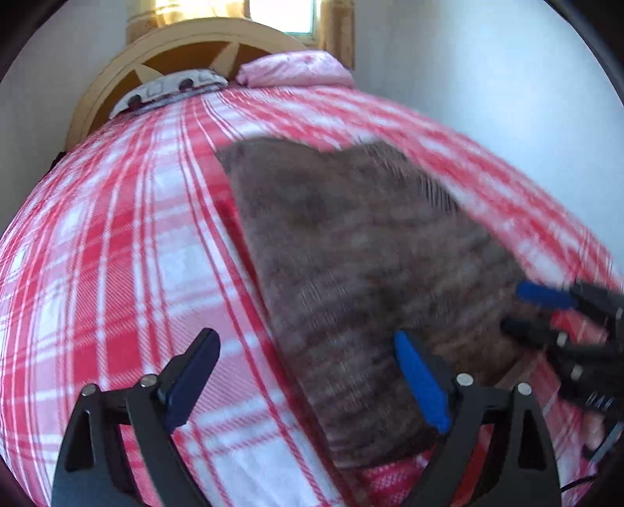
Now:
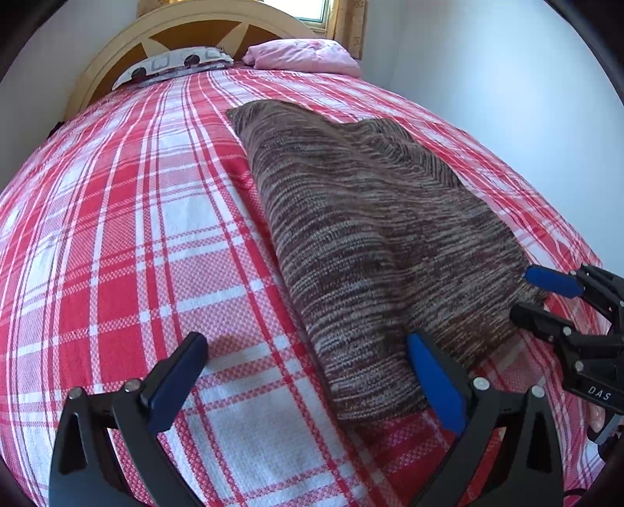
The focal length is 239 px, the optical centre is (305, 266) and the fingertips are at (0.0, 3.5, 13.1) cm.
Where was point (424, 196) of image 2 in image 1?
[419, 228]
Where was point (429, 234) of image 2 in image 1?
[424, 269]
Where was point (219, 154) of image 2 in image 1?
[212, 194]
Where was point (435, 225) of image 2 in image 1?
[430, 259]
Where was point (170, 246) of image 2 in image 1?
[168, 300]
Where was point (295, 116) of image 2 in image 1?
[281, 156]
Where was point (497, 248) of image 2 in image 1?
[496, 271]
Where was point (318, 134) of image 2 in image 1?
[305, 174]
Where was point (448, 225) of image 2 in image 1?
[444, 255]
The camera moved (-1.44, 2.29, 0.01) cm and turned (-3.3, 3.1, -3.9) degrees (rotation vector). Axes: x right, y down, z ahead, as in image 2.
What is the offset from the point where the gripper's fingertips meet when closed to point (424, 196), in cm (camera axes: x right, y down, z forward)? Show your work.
Match in image 1: (419, 228)
Lens distortion: too large to triangulate
Depth ≈ 16.6 cm
Right of the camera ≈ 9.5 cm
Down from the camera ≈ -5.5 cm
Offset = (right, down, depth) - fingertips = (9.5, -5.5, 16.6) - (0.0, 3.5, 13.1) = (9.5, -9.0, 3.5) cm
Between the fingers? no
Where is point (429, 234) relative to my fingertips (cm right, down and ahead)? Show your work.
Match in image 1: (424, 269)
Lens distortion: too large to triangulate
Depth ≈ 13.9 cm
Right of the camera ≈ 8.1 cm
Down from the camera ≈ -2.1 cm
Offset = (right, down, depth) - fingertips = (8.1, -2.1, 13.9) - (0.0, 3.5, 13.1) = (8.1, -5.6, 0.8) cm
Between the fingers? no
